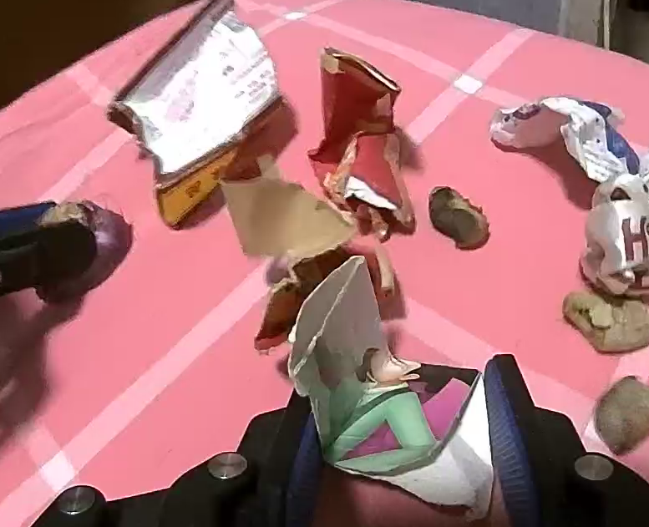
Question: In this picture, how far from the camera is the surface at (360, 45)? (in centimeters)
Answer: 22.3 centimeters

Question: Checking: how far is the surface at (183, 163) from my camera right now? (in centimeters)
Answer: 16.7 centimeters

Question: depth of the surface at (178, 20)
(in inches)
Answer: 10.2 inches

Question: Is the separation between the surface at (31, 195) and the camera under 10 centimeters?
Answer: Nope

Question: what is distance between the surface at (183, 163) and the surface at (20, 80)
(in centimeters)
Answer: 20.6 centimeters

